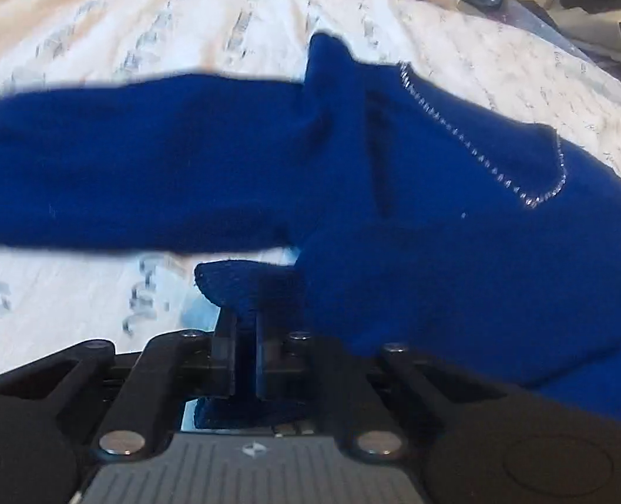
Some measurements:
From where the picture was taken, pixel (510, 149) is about 34.3 cm away.
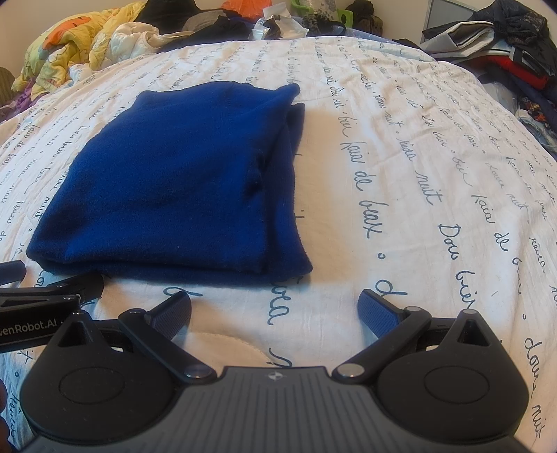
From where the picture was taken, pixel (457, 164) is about 23.7 cm away.
